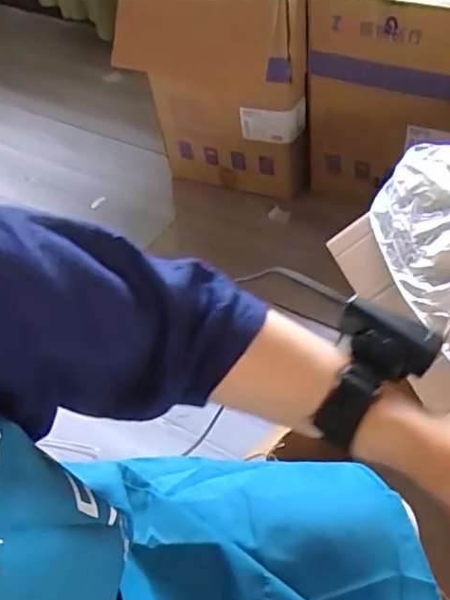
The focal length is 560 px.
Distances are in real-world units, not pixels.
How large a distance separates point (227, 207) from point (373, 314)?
1371 millimetres

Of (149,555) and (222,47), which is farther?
(222,47)

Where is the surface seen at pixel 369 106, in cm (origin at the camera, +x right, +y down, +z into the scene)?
(36.6, -48.1, 140.6)

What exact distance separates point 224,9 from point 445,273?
0.881 metres

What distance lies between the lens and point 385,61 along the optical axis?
1.304 meters

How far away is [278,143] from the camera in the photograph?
152.2 centimetres

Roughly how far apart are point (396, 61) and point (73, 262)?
1.216 metres

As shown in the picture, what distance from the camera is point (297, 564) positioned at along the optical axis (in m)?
0.530

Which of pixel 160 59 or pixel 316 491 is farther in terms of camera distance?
pixel 160 59

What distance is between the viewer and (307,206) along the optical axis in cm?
159.7

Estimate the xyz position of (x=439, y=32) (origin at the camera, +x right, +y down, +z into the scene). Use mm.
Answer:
(460, -570, 1196)

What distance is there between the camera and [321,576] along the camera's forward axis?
0.533 meters

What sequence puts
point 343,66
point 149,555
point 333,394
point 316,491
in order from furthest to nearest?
point 343,66 > point 316,491 > point 149,555 > point 333,394

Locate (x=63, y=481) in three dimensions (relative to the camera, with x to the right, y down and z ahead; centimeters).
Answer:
(-9.0, 10.3, 32.3)

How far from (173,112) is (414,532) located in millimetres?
1265

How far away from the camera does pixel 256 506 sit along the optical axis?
1.819ft

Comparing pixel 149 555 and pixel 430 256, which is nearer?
pixel 149 555

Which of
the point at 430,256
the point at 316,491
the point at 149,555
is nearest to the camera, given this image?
the point at 149,555

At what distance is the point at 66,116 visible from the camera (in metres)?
1.982

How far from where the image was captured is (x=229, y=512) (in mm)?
547

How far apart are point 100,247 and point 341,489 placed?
0.389 meters

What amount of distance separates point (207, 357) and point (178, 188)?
4.673 feet

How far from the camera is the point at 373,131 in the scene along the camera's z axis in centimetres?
145.9
